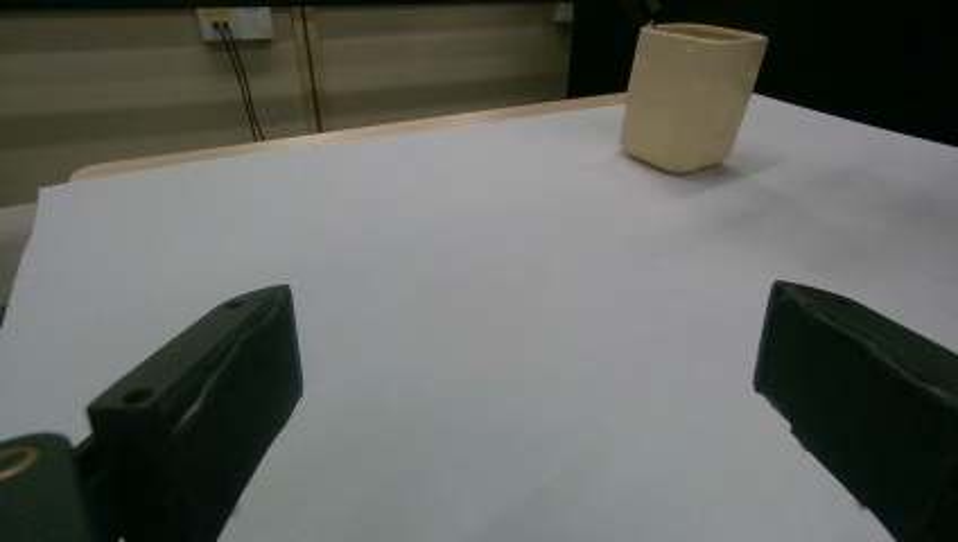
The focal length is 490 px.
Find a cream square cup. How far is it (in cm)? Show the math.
Position in the image: (697, 62)
Opposite edges: (628, 84), (743, 110)
Span in pixels = sqrt((743 - 628)^2 + (110 - 84)^2) = 118 px
Real span: about 9.6 cm
Distance = focal length * real span / span in pixels = 490 * 9.6 / 118 = 39.9 cm
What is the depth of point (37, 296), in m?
0.259
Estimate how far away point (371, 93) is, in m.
1.547
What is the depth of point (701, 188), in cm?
40.5
